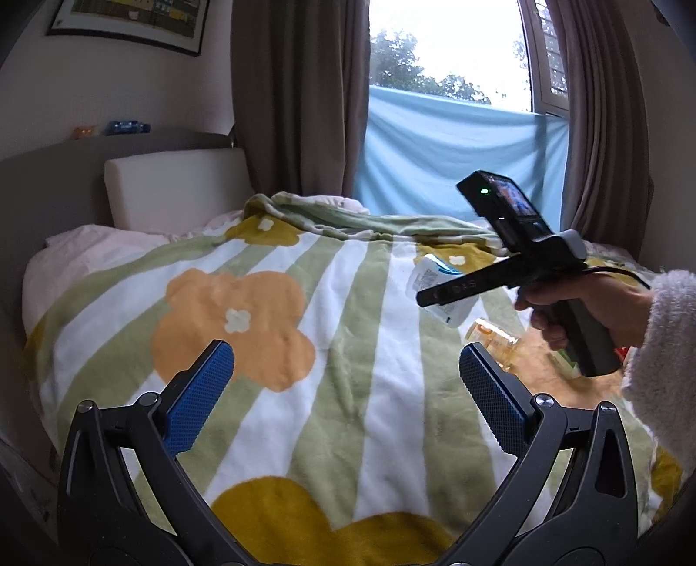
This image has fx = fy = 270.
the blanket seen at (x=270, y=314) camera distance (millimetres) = 421
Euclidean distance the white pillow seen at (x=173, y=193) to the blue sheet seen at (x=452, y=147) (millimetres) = 1135
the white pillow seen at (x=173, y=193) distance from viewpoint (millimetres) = 646
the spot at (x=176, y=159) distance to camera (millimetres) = 653
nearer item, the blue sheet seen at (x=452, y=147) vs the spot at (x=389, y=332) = spot at (x=389, y=332)
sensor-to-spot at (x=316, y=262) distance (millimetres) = 594
